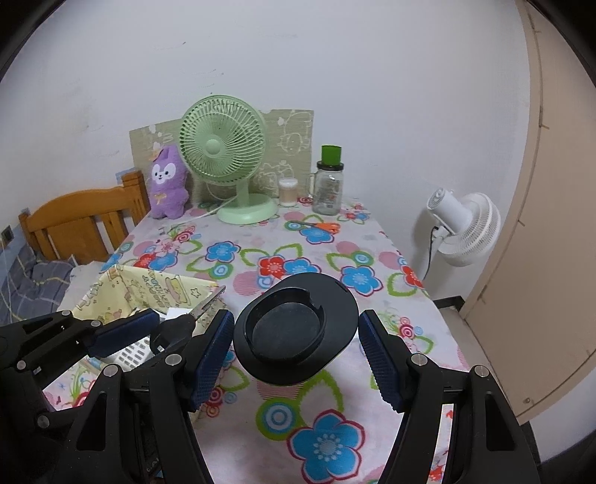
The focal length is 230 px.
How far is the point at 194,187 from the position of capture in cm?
67.8

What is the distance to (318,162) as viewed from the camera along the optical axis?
1.867 ft

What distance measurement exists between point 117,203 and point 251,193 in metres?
0.497

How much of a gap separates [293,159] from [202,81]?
1.266ft

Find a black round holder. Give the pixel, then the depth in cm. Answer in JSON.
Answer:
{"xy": [296, 331], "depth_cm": 11.3}

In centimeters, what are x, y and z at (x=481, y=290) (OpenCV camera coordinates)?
(109.4, 21.3, 101.9)

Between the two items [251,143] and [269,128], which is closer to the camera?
[251,143]

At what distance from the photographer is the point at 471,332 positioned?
1077 millimetres

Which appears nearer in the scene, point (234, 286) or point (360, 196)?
point (234, 286)

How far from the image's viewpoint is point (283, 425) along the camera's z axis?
207 millimetres

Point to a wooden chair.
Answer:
(82, 219)

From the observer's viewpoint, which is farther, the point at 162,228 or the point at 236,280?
the point at 162,228

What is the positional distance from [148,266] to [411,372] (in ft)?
1.697

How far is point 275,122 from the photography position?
59.4cm

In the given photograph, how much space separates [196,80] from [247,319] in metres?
0.709

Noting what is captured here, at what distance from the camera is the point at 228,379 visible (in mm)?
253

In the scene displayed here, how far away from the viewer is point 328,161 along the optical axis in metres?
0.551

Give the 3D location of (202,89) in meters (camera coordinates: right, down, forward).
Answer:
(-0.273, -0.486, 0.501)

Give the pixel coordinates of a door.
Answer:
[551,223]

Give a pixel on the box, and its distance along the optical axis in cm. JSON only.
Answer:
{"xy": [149, 283], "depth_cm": 27.5}

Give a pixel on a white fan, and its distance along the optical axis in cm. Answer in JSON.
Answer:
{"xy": [466, 227], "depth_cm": 61.7}

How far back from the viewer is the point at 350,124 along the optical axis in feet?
1.999
